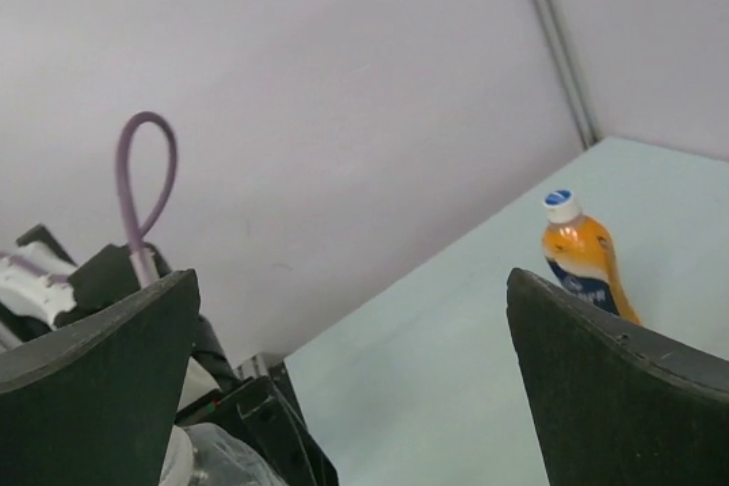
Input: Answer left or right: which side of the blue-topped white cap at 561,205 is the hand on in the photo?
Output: left
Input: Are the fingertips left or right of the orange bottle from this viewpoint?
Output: left
